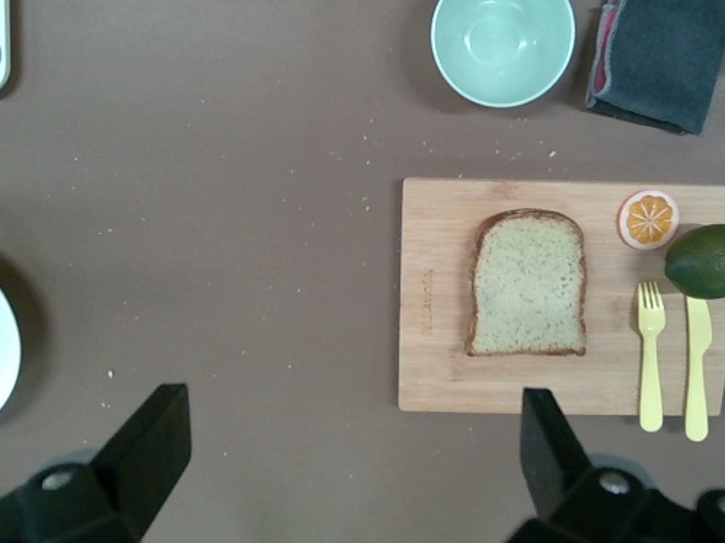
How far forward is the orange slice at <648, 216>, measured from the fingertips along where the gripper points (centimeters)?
About 36.5 cm.
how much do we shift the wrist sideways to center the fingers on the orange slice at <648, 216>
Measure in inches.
9.8 in to the right.
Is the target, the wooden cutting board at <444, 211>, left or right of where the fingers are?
I'd say right.
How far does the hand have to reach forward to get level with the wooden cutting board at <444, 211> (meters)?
It's 0.374 m.
